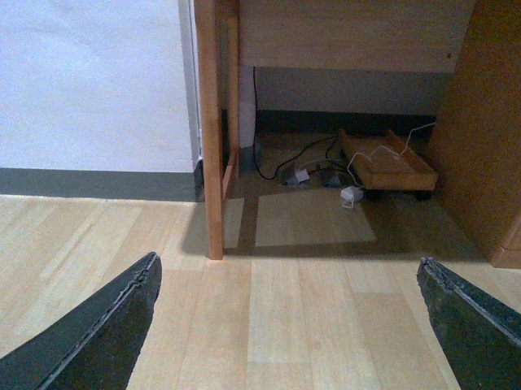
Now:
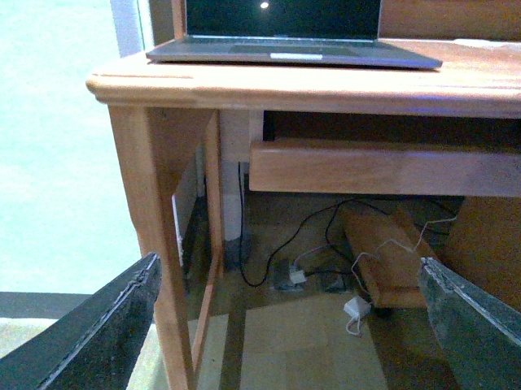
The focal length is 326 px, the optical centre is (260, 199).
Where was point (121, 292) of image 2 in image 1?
on the gripper
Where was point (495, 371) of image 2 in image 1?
on the gripper
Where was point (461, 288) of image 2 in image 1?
on the gripper
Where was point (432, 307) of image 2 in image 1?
on the gripper
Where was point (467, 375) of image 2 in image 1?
on the gripper
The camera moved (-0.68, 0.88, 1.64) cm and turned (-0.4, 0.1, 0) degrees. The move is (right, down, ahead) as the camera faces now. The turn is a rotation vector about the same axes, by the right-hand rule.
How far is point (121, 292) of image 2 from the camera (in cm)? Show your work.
Match in image 1: it moves with the camera, so can't triangulate
Depth ≈ 7.8 cm
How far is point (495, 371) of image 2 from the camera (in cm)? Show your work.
Match in image 1: it moves with the camera, so can't triangulate
Depth ≈ 7.3 cm
